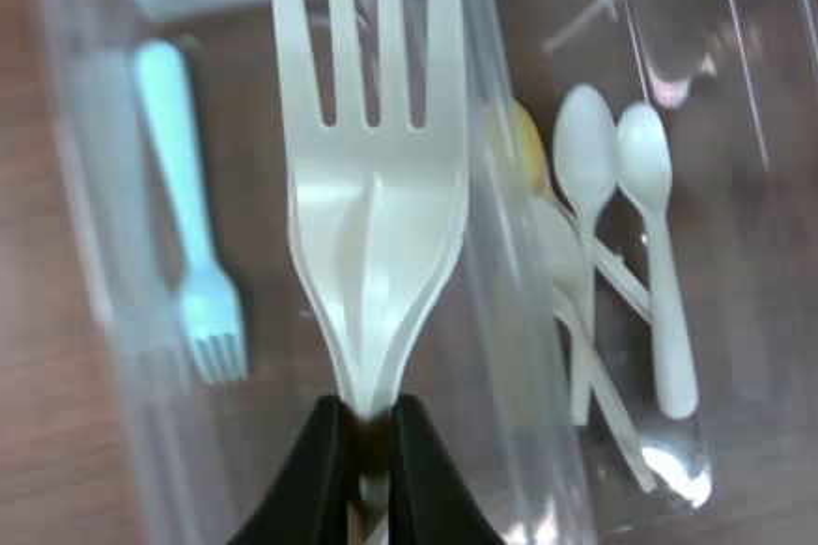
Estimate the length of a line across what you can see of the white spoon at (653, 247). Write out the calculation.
Physical size ≈ 16.3 cm
Edges: (637, 103), (674, 418)
Apparent size = √((674 − 637)² + (418 − 103)²) = 317 px
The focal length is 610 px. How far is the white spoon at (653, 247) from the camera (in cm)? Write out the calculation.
Distance from the camera = focal length × physical size ÷ apparent size = 610 × 16.3 ÷ 317 = 31.4 cm
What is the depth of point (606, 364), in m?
0.31
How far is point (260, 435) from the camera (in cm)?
28.3
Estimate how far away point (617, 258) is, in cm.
31.0
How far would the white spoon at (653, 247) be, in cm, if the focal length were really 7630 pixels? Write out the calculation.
Distance from the camera = focal length × physical size ÷ apparent size = 7630 × 16.3 ÷ 317 = 392.3 cm
